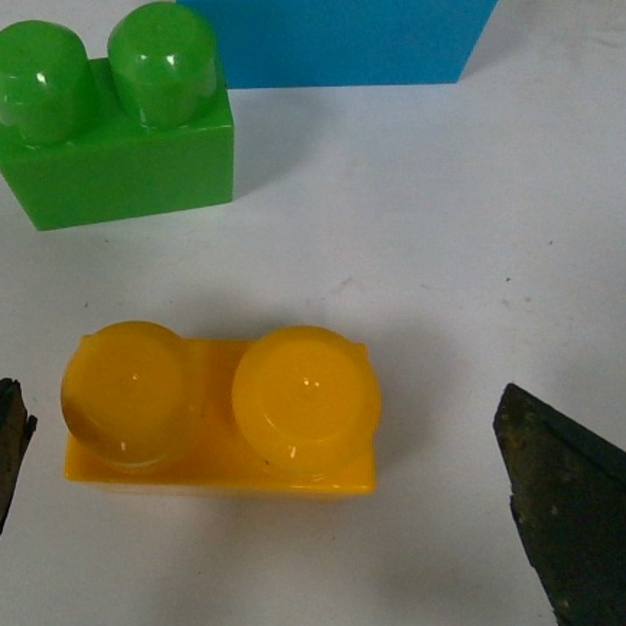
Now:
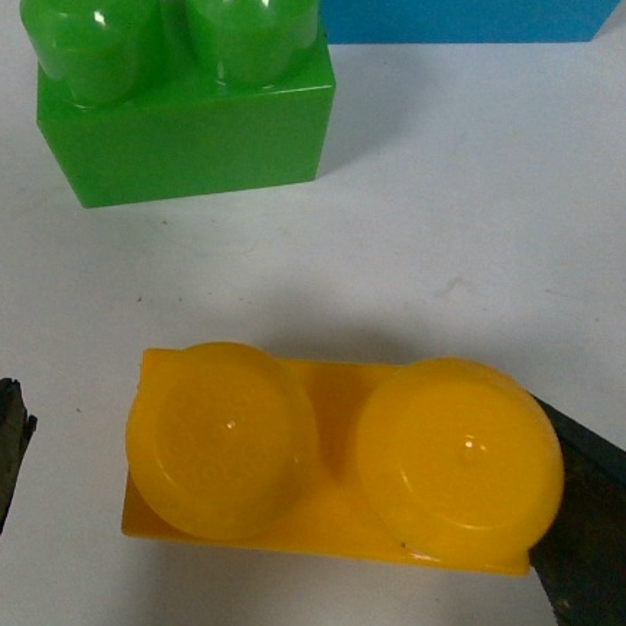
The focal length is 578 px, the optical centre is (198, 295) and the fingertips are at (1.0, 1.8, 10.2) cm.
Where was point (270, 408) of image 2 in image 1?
[164, 364]
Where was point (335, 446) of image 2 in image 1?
[226, 403]
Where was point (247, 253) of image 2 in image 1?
[175, 263]
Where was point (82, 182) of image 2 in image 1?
[35, 209]
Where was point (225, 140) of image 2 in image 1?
[151, 170]
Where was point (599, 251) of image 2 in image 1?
[463, 252]
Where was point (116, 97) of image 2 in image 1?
[58, 138]
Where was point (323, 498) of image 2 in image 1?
[217, 440]
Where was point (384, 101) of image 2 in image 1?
[290, 135]
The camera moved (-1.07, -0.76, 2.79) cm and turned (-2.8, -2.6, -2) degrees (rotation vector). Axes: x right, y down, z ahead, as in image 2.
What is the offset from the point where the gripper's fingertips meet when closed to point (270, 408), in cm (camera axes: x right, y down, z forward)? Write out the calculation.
Same point in image 1: (164, 364)
Lens distortion: small
With the camera's turn undone = (164, 364) rotated by (2.8, 2.6, 2) degrees = (188, 335)
Shift in x = 188 - 270 = -82 px
Pixels from centre = 188 - 198 = -10 px
Depth = (focal length × move right - pixels from centre × move ahead) / shift = (578 × (-1.07) - (-10) × 2.79) / (-82) = (-618.46 - (-27.9)) / (-82) = -590.56 / (-82) = 7.2 cm
Right of the camera = (x - centre x) × depth / focal length = (270 - 198) × 7.2 / 578 = 0.9 cm
Down from the camera = (y - centre y) × depth / focal length = (408 - 295) × 7.2 / 578 = 1.4 cm
From the fingertips = (right, down, depth) - fingertips = (0.9, 1.4, 7.2) - (1.0, 1.8, 10.2) = (-0.1, -0.4, -3.0) cm
Is that point where the fingertips would close? no
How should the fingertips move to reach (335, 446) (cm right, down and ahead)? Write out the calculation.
Same point in image 1: (226, 403)
Lens distortion: small
With the camera's turn undone = (226, 403) rotated by (2.8, 2.6, 2) degrees = (249, 376)
Shift in x = 249 - 335 = -86 px
Pixels from centre = 249 - 198 = 51 px
Depth = (focal length × move right - pixels from centre × move ahead) / shift = (578 × (-1.07) - 51 × 2.79) / (-86) = (-618.46 - 142.29) / (-86) = -760.75 / (-86) = 8.8 cm
Right of the camera = (x - centre x) × depth / focal length = (335 - 198) × 8.8 / 578 = 2.1 cm
Down from the camera = (y - centre y) × depth / focal length = (446 - 295) × 8.8 / 578 = 2.3 cm
From the fingertips = (right, down, depth) - fingertips = (2.1, 2.3, 8.8) - (1.0, 1.8, 10.2) = (1.1, 0.5, -1.4) cm
Is that point where the fingertips would close? yes
